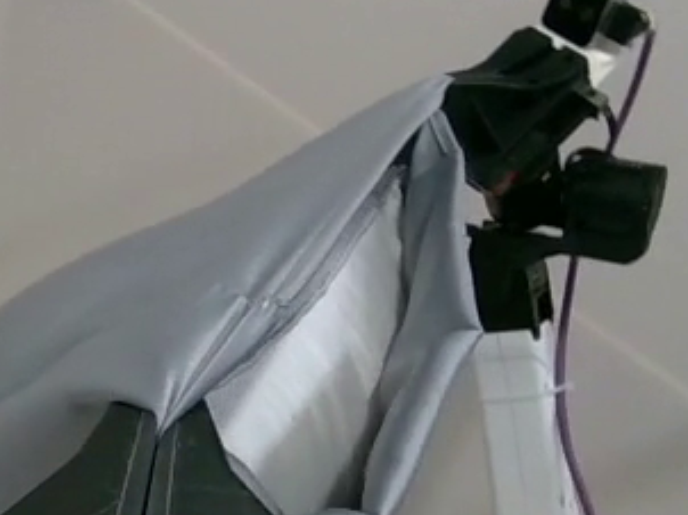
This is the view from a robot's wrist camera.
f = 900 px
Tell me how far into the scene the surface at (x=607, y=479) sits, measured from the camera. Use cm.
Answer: In this image, the depth of the surface at (x=607, y=479) is roughly 94.7cm.
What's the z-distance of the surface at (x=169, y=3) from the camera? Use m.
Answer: The surface at (x=169, y=3) is at a depth of 0.918m.
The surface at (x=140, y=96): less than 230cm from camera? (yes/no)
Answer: yes
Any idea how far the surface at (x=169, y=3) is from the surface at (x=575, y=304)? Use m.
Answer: The distance separating the surface at (x=169, y=3) and the surface at (x=575, y=304) is roughly 0.503m.
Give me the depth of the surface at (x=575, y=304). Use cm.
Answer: Along the camera's viewing axis, the surface at (x=575, y=304) is 90.9cm out.
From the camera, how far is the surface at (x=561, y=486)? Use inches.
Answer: The distance from the camera to the surface at (x=561, y=486) is 26.9in.
